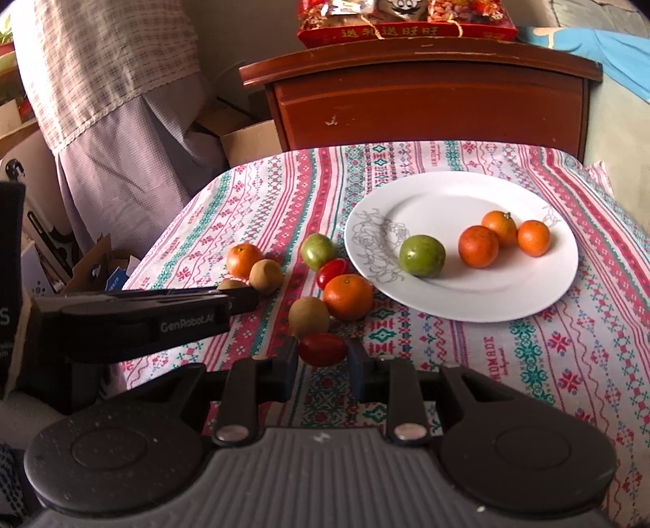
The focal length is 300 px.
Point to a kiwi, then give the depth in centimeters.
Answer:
[308,317], 18.3 centimeters

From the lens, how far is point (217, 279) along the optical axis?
0.883 ft

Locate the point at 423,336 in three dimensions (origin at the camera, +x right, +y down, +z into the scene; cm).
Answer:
(6.4, 3.9, 18.0)

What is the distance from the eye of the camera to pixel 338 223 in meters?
0.294

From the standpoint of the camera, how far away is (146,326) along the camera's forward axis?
10.4cm

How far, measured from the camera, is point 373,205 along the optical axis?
282 millimetres

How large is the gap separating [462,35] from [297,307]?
0.532m

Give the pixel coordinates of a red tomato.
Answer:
(322, 349)

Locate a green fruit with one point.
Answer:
(421, 255)

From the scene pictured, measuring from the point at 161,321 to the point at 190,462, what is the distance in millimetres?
79

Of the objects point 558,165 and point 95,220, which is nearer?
point 558,165

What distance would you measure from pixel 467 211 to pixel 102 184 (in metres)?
0.579

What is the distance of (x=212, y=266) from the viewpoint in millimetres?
286

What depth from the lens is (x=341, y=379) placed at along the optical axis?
171mm

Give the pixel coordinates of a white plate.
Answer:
(528,293)

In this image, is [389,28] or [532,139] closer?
[532,139]

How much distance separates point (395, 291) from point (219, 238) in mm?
215

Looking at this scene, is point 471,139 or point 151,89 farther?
point 151,89

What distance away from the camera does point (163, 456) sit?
0.045 m

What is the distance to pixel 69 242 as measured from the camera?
551mm

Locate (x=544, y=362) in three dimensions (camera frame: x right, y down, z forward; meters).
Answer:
(0.136, 0.054, 0.142)
